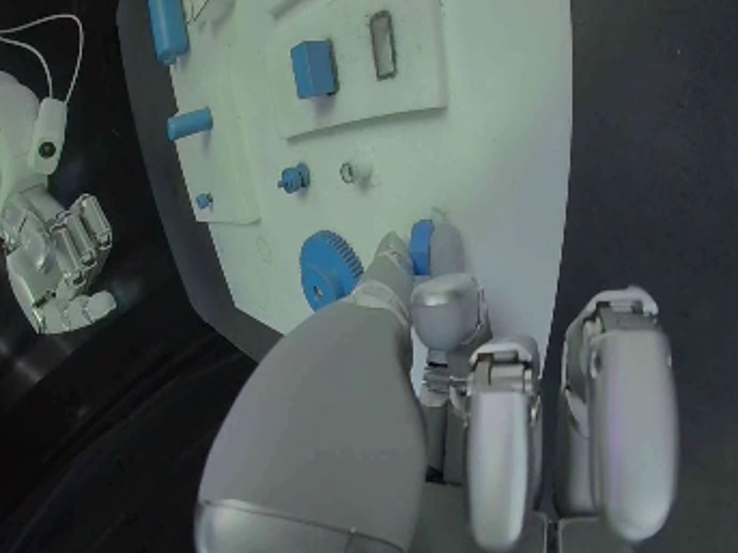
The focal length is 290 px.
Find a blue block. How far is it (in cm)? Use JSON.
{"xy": [313, 61], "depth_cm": 12.0}
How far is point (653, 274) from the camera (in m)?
0.096
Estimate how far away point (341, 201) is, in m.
0.179
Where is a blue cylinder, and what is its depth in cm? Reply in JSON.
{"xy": [173, 35], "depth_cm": 17.5}
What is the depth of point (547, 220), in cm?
11.6
